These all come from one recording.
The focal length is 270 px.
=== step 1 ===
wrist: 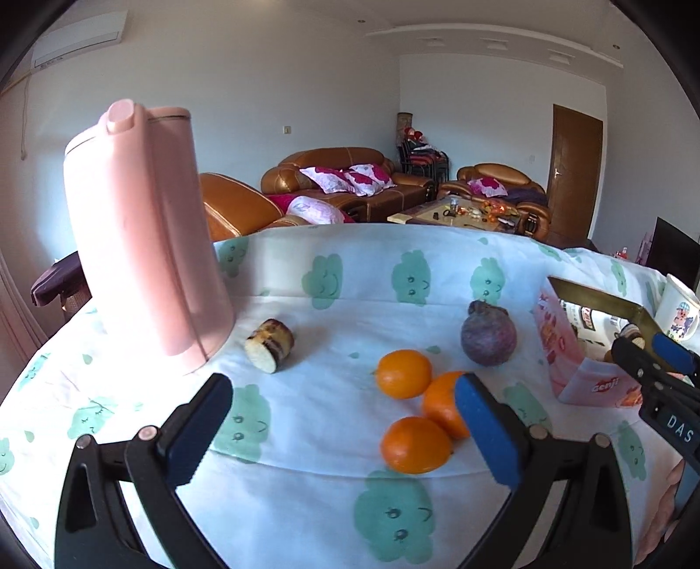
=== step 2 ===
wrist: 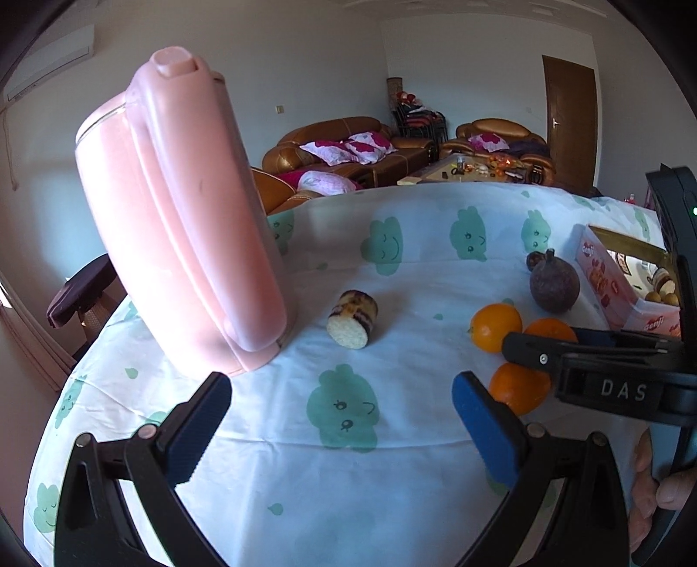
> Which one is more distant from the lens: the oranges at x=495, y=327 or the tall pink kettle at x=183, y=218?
The oranges.
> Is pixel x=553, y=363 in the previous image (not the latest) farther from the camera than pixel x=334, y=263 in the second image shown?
No.
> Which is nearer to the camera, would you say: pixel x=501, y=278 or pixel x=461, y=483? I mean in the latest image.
Pixel x=461, y=483.
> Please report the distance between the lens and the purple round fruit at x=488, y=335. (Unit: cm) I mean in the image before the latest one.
18.3 centimeters.
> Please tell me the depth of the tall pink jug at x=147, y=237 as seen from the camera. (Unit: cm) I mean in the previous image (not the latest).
13.8 centimeters.
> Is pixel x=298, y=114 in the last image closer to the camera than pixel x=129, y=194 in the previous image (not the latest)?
No.
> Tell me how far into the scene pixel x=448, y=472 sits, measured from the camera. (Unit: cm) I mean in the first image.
12.9 centimeters.
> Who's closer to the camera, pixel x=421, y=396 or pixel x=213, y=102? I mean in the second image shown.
Pixel x=213, y=102.
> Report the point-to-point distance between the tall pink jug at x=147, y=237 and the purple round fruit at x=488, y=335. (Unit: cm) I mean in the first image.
25.4 centimeters.
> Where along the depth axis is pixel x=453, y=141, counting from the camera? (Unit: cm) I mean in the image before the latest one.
351.1 centimeters.
